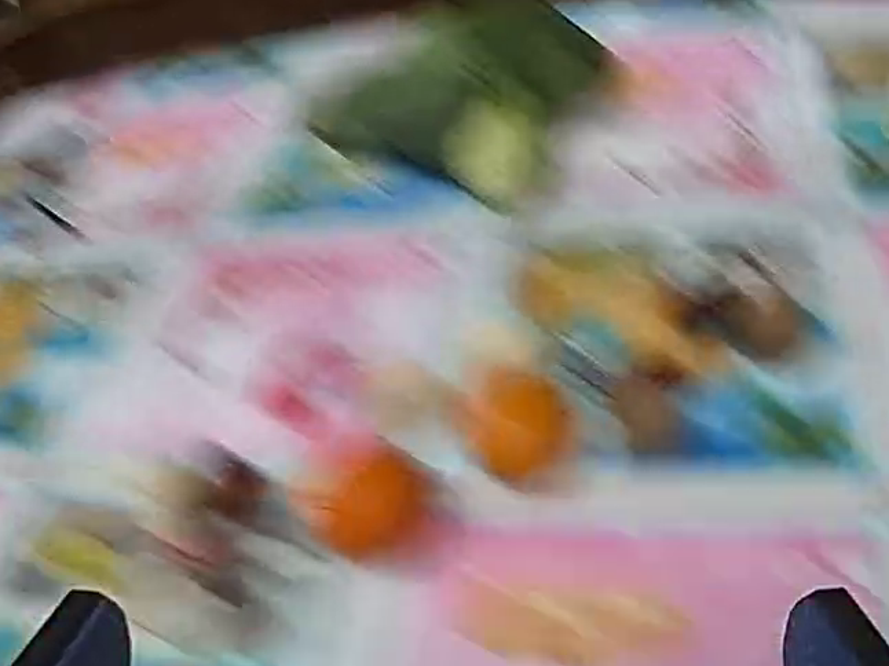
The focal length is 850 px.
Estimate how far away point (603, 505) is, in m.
0.220
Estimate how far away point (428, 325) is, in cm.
29.3
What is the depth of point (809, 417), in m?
0.229
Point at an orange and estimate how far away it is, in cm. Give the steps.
Pixel: (519, 413)
Endpoints: (489, 373), (544, 469)
Span in pixels = sqrt((544 - 489)^2 + (469 - 373)^2) = 111 px
True span: about 2.9 cm
Depth = focal length * true span / span in pixels = 850 * 2.9 / 111 = 22.2 cm
